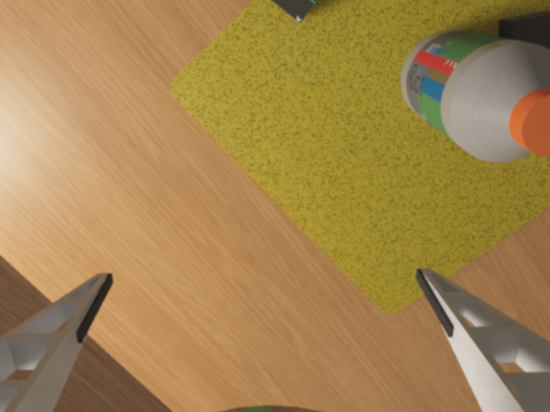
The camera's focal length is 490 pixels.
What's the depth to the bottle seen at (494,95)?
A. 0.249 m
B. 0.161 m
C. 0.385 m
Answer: A
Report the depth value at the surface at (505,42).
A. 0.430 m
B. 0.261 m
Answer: B
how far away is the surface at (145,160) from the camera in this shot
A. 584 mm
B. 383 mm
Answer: B
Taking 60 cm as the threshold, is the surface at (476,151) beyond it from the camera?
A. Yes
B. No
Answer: B
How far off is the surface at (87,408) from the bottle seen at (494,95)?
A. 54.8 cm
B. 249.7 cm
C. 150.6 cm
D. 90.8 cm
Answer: C
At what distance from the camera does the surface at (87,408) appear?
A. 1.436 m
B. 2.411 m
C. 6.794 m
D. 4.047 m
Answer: A
